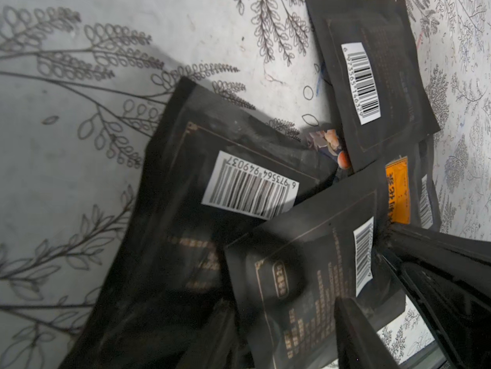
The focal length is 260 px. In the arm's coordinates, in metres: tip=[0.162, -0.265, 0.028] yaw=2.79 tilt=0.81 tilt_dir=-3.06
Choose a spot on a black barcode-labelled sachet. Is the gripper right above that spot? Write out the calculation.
Black barcode-labelled sachet: at (357, 59)
Going straight down, the gripper lands at: (280, 309)
Error right in the picture ~ 0.058 m
Error up in the picture ~ 0.089 m
Picture right, in the arm's axes = (cos(yaw), sin(yaw)) = (cos(2.79), sin(2.79)) = (-0.939, 0.344)
Picture up, in the arm's axes = (-sin(yaw), cos(yaw)) = (-0.344, -0.939)
Move = error right * picture right + error up * picture up = 0.058 * (-0.939, 0.344) + 0.089 * (-0.344, -0.939) = (-0.085, -0.064) m
Target = tip + move = (0.162, -0.265) + (-0.085, -0.064) = (0.077, -0.329) m
Distance to move = sqrt((-0.085)**2 + (-0.064)**2) = 0.106 m
Lined up (within 0.02 m)? 0.106 >= 0.02, so no
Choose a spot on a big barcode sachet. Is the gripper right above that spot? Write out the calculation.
Big barcode sachet: at (227, 173)
Going straight down, the gripper lands at: (280, 309)
Error right in the picture ~ -0.014 m
Error up in the picture ~ 0.048 m
Picture right, in the arm's axes = (cos(yaw), sin(yaw)) = (cos(2.79), sin(2.79)) = (-0.939, 0.344)
Picture up, in the arm's axes = (-sin(yaw), cos(yaw)) = (-0.344, -0.939)
Move = error right * picture right + error up * picture up = -0.014 * (-0.939, 0.344) + 0.048 * (-0.344, -0.939) = (-0.003, -0.050) m
Target = tip + move = (0.162, -0.265) + (-0.003, -0.050) = (0.159, -0.315) m
Distance to move = sqrt((-0.003)**2 + (-0.050)**2) = 0.050 m
Lined up (within 0.02 m)? 0.050 >= 0.02, so no
